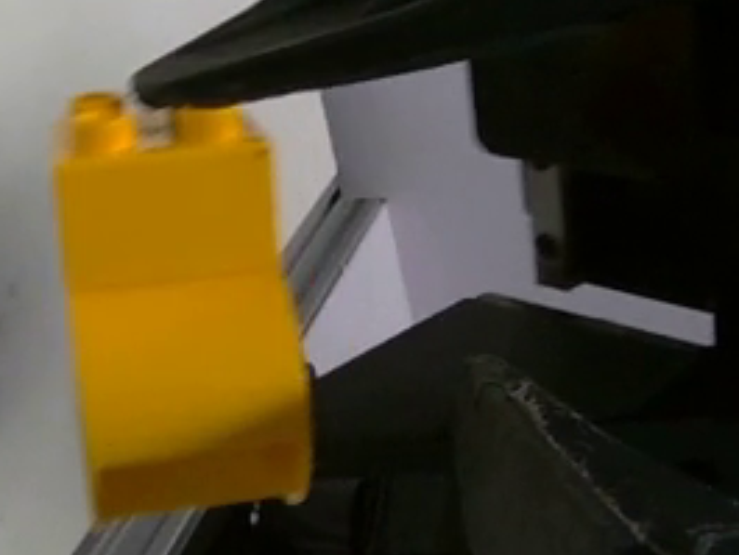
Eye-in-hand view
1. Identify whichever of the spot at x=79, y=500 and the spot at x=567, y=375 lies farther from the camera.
spot at x=79, y=500
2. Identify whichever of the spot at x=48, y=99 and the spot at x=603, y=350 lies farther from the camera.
spot at x=48, y=99
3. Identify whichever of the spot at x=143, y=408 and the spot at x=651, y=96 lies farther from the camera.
spot at x=651, y=96
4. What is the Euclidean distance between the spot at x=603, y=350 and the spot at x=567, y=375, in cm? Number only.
1.2
